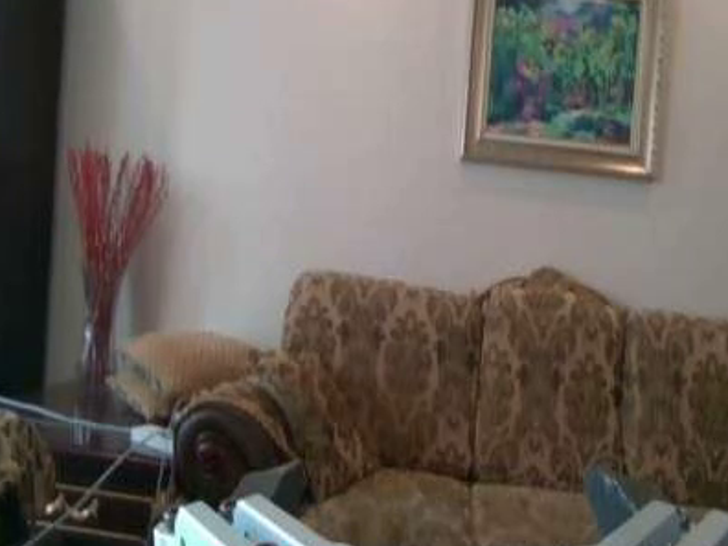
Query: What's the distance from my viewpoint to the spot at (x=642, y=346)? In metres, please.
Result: 2.123 m
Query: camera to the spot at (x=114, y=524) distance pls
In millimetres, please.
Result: 1848 mm
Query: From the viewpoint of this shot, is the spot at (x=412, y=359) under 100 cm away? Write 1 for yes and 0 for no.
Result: 0
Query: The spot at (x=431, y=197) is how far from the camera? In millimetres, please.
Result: 2557 mm
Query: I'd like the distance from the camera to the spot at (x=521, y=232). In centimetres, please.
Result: 249.9 cm
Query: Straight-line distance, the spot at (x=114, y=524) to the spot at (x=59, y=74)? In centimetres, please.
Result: 168.7 cm
